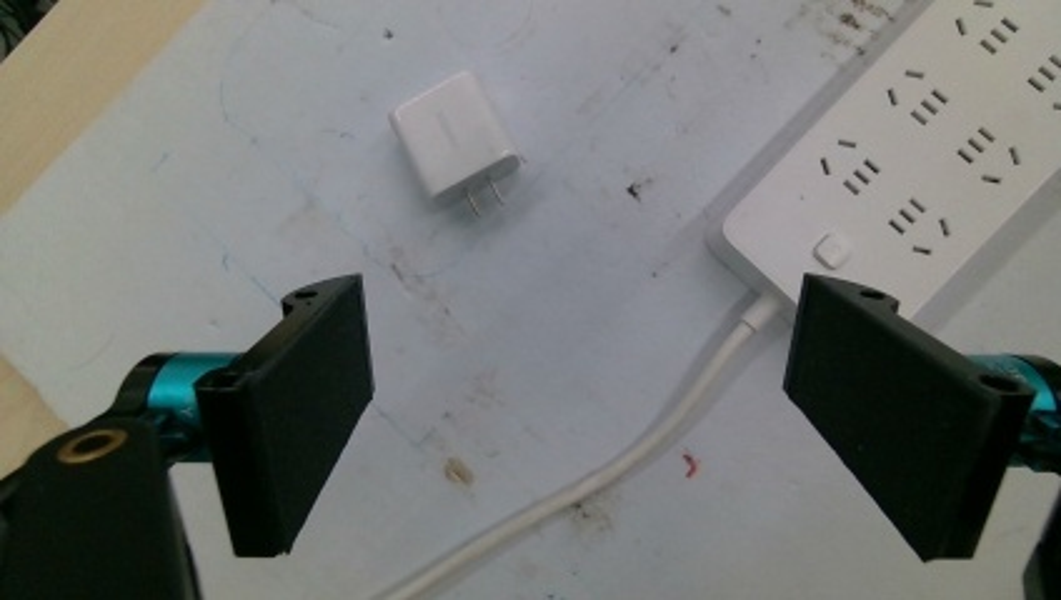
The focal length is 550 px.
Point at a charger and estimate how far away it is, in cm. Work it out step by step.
Location: (446, 126)
Edges: (427, 90), (481, 189)
Apparent size = √((481 − 427)² + (189 − 90)²) = 113 px
Real size ≈ 5.2 cm
Depth = focal length × real size / apparent size = 550 × 5.2 / 113 = 25.3 cm
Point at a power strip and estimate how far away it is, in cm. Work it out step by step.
Location: (927, 156)
Edges: (849, 90), (995, 231)
Apparent size = √((995 − 849)² + (231 − 90)²) = 203 px
Real size ≈ 8.6 cm
Depth = focal length × real size / apparent size = 550 × 8.6 / 203 = 23.3 cm
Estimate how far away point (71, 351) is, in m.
0.291
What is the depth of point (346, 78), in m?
0.288
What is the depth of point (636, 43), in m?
0.278
